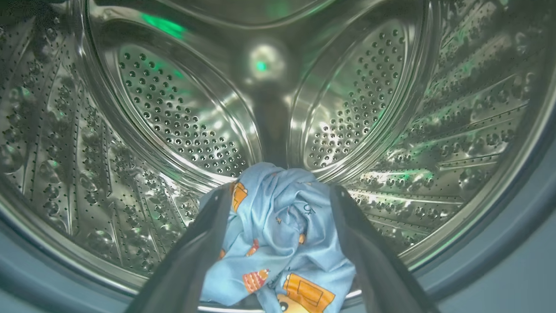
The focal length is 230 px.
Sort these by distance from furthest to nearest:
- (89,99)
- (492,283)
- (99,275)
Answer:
(89,99)
(99,275)
(492,283)

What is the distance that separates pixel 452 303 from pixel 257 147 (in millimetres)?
343

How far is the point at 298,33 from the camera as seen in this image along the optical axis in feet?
1.112

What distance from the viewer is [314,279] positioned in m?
0.182

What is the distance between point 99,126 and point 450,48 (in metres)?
0.507

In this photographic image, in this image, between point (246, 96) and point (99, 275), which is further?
point (246, 96)

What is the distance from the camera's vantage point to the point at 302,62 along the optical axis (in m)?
0.361

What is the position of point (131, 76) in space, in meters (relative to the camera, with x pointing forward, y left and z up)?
(0.369, 0.226, 0.123)

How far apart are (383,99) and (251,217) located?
34.1cm

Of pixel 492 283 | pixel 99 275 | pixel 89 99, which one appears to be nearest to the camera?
pixel 492 283

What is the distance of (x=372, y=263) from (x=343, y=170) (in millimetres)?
402

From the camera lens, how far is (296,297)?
177mm

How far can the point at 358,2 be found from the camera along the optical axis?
0.326 metres

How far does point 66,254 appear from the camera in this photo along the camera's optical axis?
149 millimetres

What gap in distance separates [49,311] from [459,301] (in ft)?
0.819

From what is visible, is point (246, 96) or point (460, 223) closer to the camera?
point (460, 223)

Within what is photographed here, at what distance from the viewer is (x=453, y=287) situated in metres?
0.146

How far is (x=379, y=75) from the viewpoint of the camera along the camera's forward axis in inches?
15.28

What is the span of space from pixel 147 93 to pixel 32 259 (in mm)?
305

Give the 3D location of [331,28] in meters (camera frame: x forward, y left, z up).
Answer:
(0.340, -0.077, 0.184)

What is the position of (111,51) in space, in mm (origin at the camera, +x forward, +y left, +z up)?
(345, 242, 152)

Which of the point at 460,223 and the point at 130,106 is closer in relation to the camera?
the point at 460,223

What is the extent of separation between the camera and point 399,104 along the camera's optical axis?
40.4 cm
